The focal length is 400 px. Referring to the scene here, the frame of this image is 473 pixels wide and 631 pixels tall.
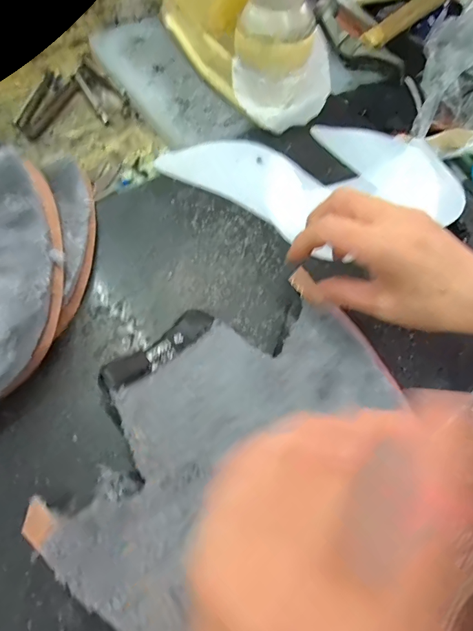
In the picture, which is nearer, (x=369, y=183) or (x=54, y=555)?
(x=54, y=555)

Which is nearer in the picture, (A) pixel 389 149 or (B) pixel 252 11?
(B) pixel 252 11

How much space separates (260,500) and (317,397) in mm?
153

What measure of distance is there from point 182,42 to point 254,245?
0.869ft

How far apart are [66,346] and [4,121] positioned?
0.279 m

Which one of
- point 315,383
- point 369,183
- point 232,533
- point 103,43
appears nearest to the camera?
point 232,533

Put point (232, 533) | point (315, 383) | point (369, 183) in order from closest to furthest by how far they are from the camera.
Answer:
point (232, 533), point (315, 383), point (369, 183)

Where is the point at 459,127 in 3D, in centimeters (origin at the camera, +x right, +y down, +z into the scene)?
(23.5, -19.8, 42.1)

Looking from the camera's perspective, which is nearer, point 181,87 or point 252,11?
point 252,11

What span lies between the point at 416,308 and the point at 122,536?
8.17 inches

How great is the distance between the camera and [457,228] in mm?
360

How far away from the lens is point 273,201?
14.03 inches

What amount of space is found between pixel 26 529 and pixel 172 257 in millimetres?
204

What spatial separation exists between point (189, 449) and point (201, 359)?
56mm

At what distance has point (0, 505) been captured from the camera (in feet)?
0.757

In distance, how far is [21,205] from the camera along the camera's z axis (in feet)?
0.912

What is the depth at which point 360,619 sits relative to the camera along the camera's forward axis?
8.8 cm

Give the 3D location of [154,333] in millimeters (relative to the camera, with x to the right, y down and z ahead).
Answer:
(-59, 13, 288)

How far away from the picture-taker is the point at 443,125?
423 mm

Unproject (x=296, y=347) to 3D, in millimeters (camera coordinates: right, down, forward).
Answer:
(42, 23, 281)

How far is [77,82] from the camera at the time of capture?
43.2 cm

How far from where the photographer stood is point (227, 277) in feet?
1.050

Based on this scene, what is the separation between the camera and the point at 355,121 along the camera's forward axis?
0.419 meters
